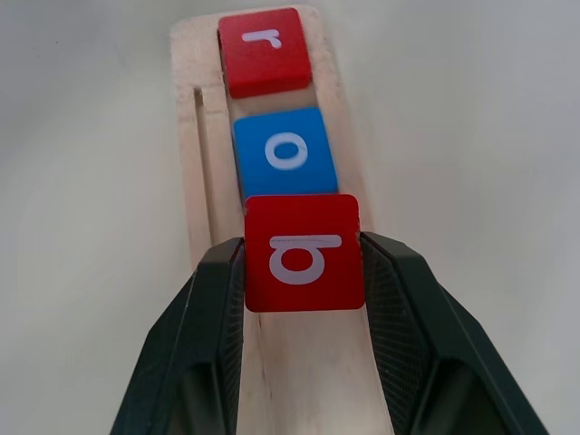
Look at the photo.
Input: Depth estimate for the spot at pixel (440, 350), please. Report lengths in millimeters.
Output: Around 58 millimetres.
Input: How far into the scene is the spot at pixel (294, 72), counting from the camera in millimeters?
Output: Around 122 millimetres.
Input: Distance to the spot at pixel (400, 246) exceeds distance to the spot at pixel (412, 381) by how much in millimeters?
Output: Around 23 millimetres.
